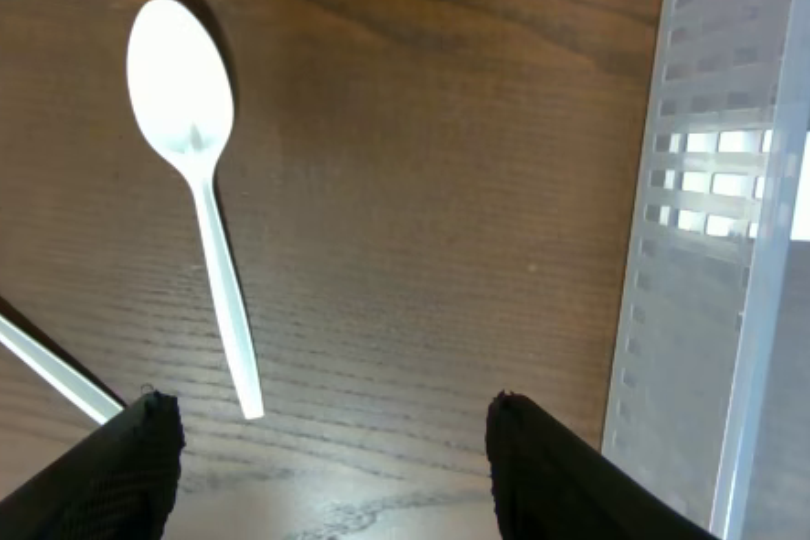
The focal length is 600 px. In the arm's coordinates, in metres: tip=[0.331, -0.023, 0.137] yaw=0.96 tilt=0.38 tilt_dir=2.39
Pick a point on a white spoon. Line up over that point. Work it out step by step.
White spoon: pixel (180, 83)
Where the gripper would land: (306, 268)
Offset right in the image ≈ -0.050 m
Offset up in the image ≈ 0.073 m
Image right, in the arm's axes = (cos(yaw), sin(yaw)) = (cos(0.96), sin(0.96)) = (0.574, 0.819)
Image up, in the arm's axes = (-sin(yaw), cos(yaw)) = (-0.819, 0.574)
Move = offset right · image right + offset up · image up = -0.050 · (0.574, 0.819) + 0.073 · (-0.819, 0.574) = (-0.088, 0.001) m
New position = tip + move = (0.331, -0.023) + (-0.088, 0.001) = (0.243, -0.022) m
Distance to move = √((-0.088)² + 0.001²) = 0.088 m
Lined up before the move (within 0.02 m)? 0.088 ≥ 0.02, so no
